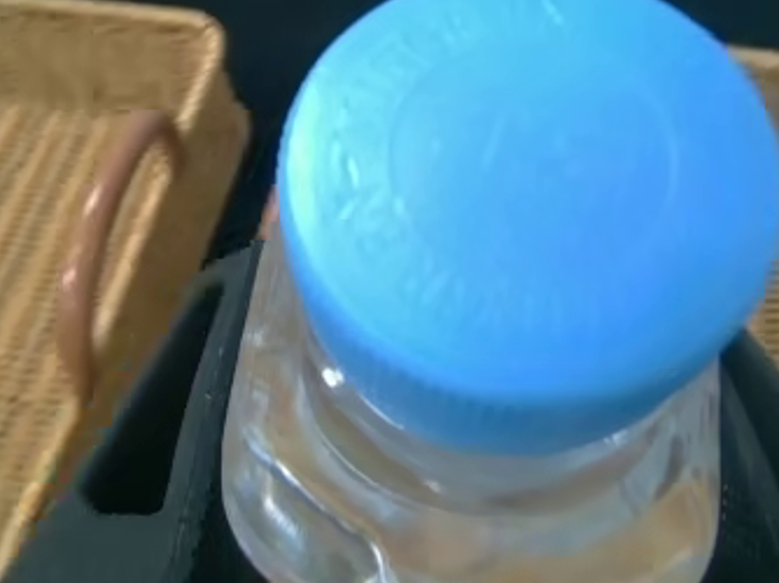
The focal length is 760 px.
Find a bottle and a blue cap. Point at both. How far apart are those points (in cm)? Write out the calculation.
Bottle: at (528, 239), depth ≈ 6.8 cm
Blue cap: at (535, 187), depth ≈ 7.0 cm
Difference in the image plane ≈ 0.5 cm
Depth difference = 7.0 - 6.8 = 0.2 cm
Total distance = √(difference in the image plane² + depth difference²) = √(0.5² + 0.2²) = 0.5 cm
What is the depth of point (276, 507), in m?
0.093
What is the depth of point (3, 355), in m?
0.375
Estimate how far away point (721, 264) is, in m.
0.068
